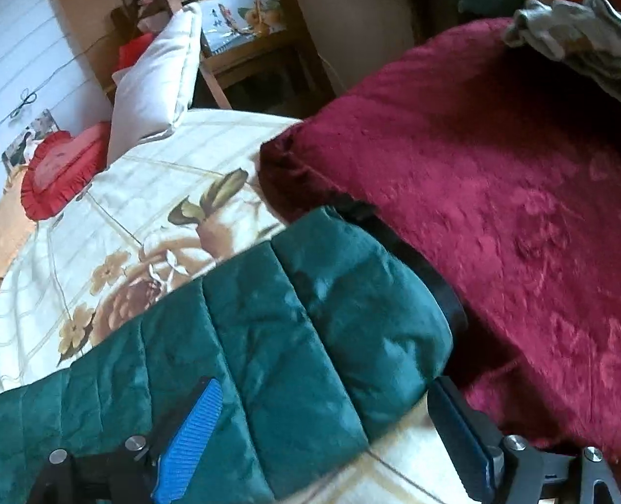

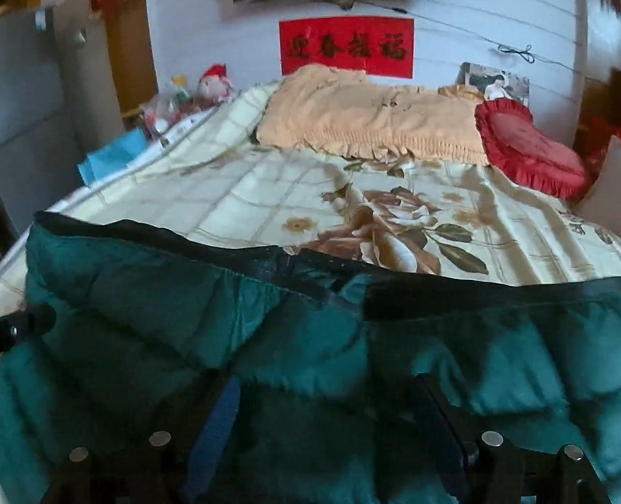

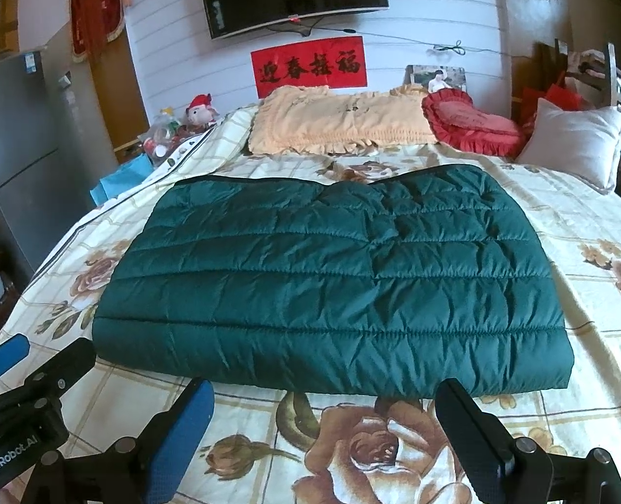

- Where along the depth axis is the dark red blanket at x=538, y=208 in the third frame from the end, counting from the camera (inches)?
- about 5.6 in
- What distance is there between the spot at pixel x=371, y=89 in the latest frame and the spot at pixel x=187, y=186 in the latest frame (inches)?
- about 43.0 in
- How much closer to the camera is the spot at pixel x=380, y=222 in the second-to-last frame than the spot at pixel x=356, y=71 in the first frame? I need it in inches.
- 20.5 in
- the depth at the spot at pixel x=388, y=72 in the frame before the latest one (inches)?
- about 36.6 in
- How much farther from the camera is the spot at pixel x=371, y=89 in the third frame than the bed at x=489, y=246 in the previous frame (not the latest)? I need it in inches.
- 32.6 in
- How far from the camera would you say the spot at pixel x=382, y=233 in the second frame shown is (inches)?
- about 13.4 in
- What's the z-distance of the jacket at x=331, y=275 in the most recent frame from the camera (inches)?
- about 8.5 in
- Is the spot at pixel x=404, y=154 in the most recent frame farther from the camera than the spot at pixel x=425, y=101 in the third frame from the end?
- yes
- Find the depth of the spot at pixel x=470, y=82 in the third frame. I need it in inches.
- about 40.2 in
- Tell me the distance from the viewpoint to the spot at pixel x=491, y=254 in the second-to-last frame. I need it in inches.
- about 13.0 in
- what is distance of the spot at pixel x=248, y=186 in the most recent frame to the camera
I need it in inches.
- about 14.4 in
